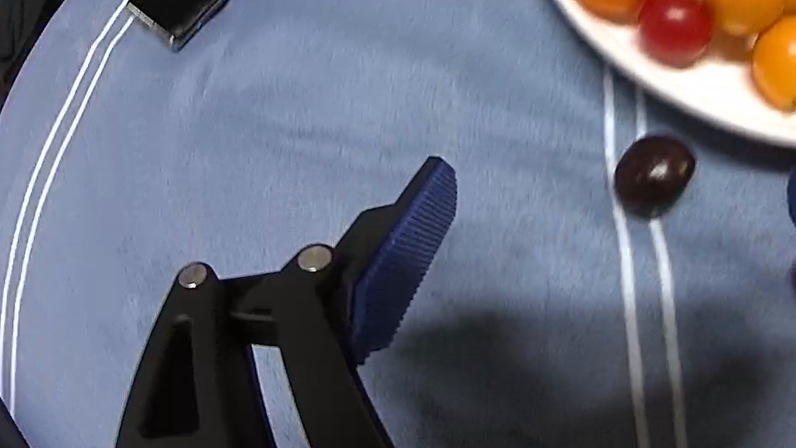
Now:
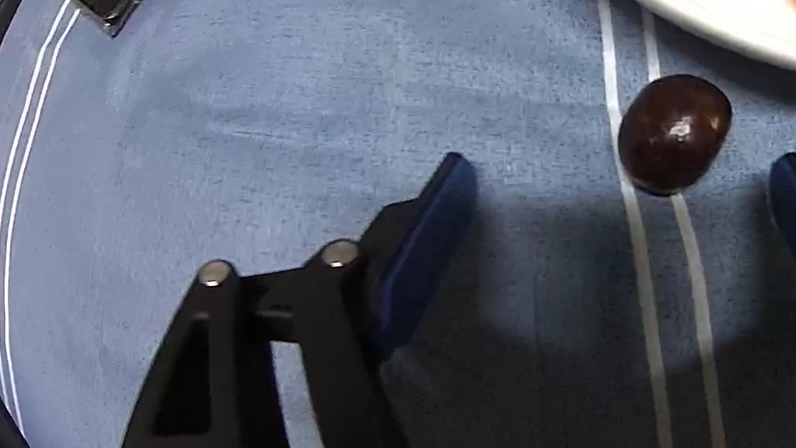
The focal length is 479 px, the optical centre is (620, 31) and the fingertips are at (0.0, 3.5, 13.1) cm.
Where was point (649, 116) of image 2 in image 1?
[636, 161]
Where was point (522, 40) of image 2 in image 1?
[546, 102]
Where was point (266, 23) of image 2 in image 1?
[335, 63]
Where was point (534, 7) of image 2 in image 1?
[555, 78]
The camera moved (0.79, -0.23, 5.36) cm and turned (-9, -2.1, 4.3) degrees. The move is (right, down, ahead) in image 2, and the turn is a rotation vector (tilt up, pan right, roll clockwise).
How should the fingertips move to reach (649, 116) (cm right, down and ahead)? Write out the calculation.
In image 1: (636, 161)
Lens distortion: too large to triangulate
Depth by eye: about 11.6 cm
Right of the camera = (x - centre x) * depth / focal length = (649 - 620) * 11.6 / 479 = 0.7 cm
Down from the camera = (y - centre y) * depth / focal length = (116 - 31) * 11.6 / 479 = 2.1 cm
Offset = (right, down, depth) - fingertips = (0.7, 2.1, 11.6) - (0.0, 3.5, 13.1) = (0.7, -1.4, -1.5) cm
Would closing now pinch that exact spot? maybe
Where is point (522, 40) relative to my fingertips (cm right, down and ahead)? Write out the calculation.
In image 1: (546, 102)
Lens distortion: small
Corrected for the turn = (546, 102) rotated by (9, 2.1, -4.3) degrees = (567, 31)
Shift in x = 567 - 522 = 45 px
Pixels from centre = 567 - 620 = -53 px
Depth = (focal length * move right - pixels from centre * move ahead) / shift = (479 * 0.79 - (-53) * 5.36) / 45 = (378.41 - (-284.08)) / 45 = 662.49 / 45 = 14.7 cm
Right of the camera = (x - centre x) * depth / focal length = (522 - 620) * 14.7 / 479 = -3.0 cm
Down from the camera = (y - centre y) * depth / focal length = (40 - 31) * 14.7 / 479 = 0.3 cm
Offset = (right, down, depth) - fingertips = (-3.0, 0.3, 14.7) - (0.0, 3.5, 13.1) = (-3.0, -3.2, 1.6) cm
Would closing now pinch that exact spot? no
